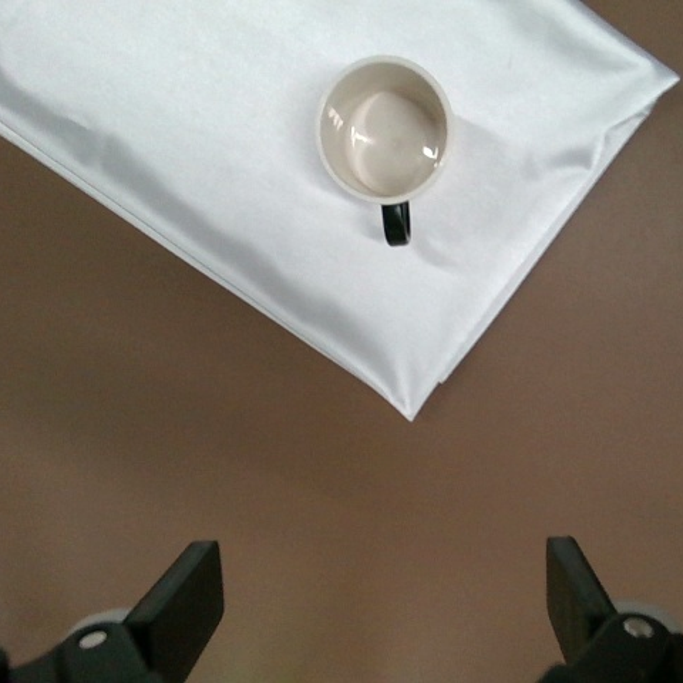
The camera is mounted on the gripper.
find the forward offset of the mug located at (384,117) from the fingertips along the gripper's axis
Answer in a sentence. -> The remaining forward travel before the fingers are even with the mug located at (384,117) is 310 millimetres.
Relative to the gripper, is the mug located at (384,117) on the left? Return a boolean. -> true
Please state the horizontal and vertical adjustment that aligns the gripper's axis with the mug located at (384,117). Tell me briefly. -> Go 16 millimetres to the left and 210 millimetres up.
